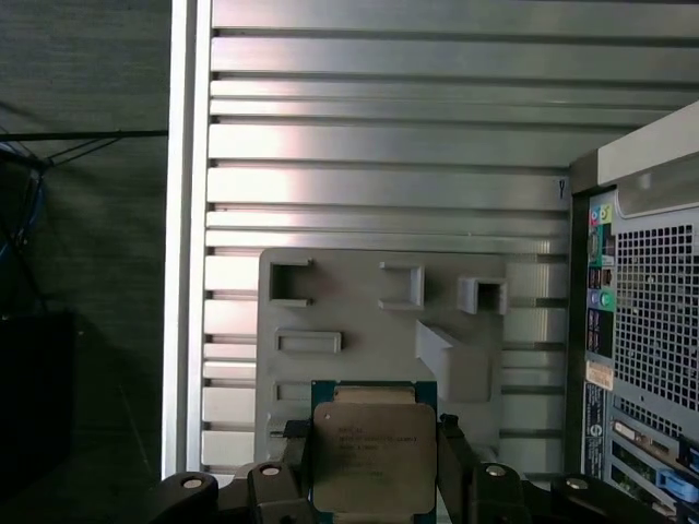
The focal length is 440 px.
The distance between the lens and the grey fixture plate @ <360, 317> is 38.4 centimeters.
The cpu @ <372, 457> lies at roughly 14.9 centimeters from the camera.
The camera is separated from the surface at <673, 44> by 39.0 centimeters.
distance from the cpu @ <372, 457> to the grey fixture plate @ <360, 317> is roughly 23.6 centimeters
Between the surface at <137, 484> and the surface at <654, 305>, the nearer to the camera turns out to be the surface at <654, 305>.
